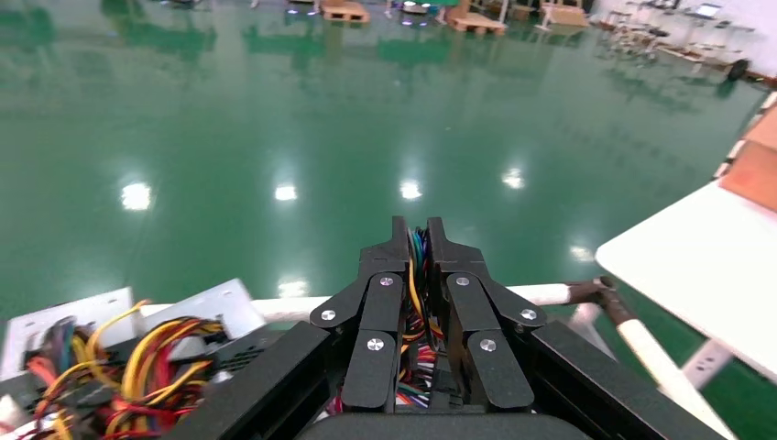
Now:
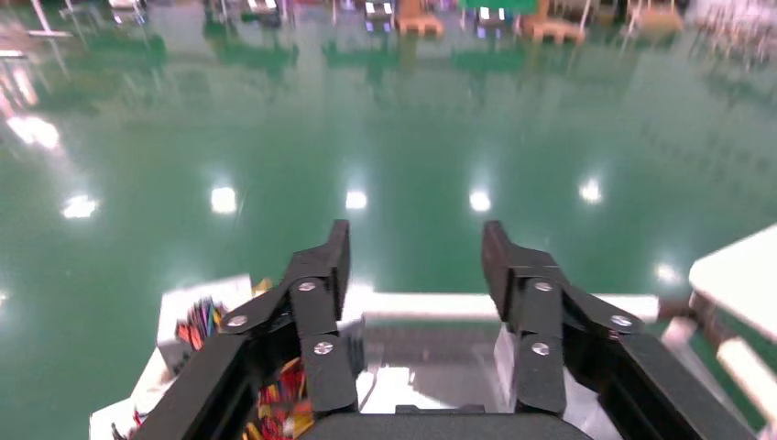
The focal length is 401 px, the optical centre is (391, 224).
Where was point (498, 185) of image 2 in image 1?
[428, 176]
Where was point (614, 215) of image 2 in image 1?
[532, 202]
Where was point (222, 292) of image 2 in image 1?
[94, 312]
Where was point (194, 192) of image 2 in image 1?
[97, 190]
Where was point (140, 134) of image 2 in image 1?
[25, 123]
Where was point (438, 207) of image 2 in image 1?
[367, 199]
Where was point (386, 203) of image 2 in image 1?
[316, 197]
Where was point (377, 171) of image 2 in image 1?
[304, 163]
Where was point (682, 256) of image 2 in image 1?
[592, 238]
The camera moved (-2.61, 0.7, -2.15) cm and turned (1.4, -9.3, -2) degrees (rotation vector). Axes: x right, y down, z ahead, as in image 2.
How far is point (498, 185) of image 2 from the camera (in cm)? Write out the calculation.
In image 1: (428, 176)
Lens distortion: small
Without the rotation = (428, 176) rotated by (-1.4, 9.3, 2) degrees = (497, 187)
Shift in y = 187 - 185 = 2 px, too small to triangulate
Depth: about 201.5 cm
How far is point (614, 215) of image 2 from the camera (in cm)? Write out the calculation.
In image 1: (532, 202)
Lens distortion: small
Without the rotation = (532, 202) rotated by (-1.4, 9.3, 2) degrees = (611, 217)
Shift in x = 611 - 614 = -3 px, too small to triangulate
Depth: about 185.0 cm
